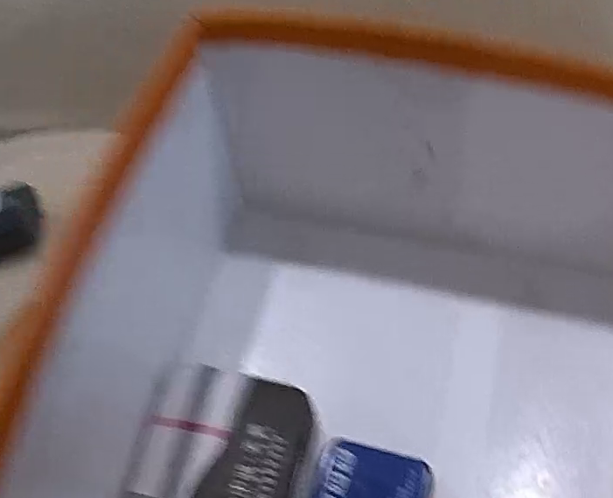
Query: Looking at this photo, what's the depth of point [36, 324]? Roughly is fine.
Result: Along the camera's viewing axis, point [36, 324] is 15 cm out.
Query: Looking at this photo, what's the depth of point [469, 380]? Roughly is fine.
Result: Along the camera's viewing axis, point [469, 380] is 24 cm out.
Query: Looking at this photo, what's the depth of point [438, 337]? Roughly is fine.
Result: Along the camera's viewing axis, point [438, 337] is 26 cm out.
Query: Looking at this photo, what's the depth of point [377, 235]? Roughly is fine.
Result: Along the camera's viewing axis, point [377, 235] is 29 cm out.
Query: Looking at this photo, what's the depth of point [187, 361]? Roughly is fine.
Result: Along the camera's viewing axis, point [187, 361] is 24 cm out.
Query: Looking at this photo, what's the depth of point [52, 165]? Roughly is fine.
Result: Along the camera's viewing axis, point [52, 165] is 39 cm out.
